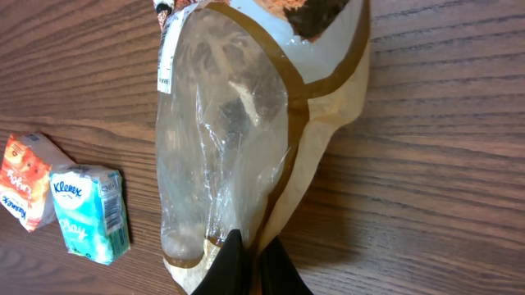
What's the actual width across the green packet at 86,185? 53 mm
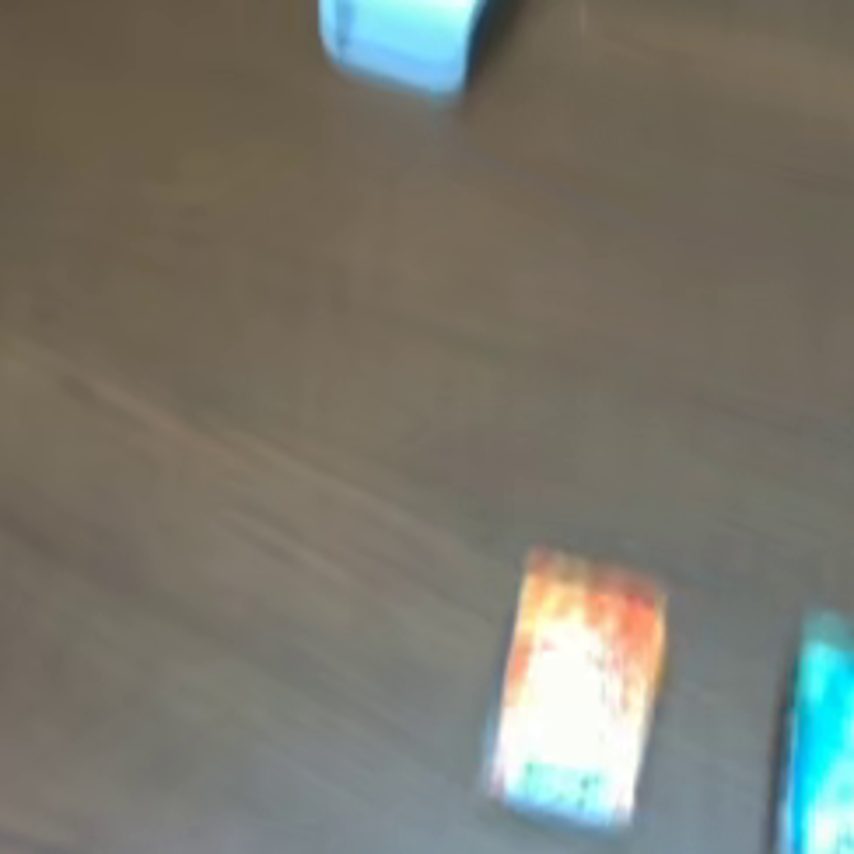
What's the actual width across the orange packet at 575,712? 49 mm
